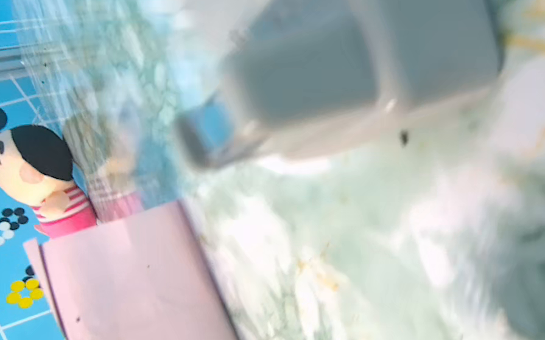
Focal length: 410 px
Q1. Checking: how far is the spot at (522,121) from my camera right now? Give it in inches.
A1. The depth is 2.4 in.

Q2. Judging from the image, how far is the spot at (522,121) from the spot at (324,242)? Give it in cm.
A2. I'd say 8.5 cm.

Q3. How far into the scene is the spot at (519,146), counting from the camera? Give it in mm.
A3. Approximately 64 mm.

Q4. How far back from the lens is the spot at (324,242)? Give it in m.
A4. I'd estimate 0.137 m.

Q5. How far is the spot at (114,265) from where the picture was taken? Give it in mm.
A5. Maybe 272 mm.

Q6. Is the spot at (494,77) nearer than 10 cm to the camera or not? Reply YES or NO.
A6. YES

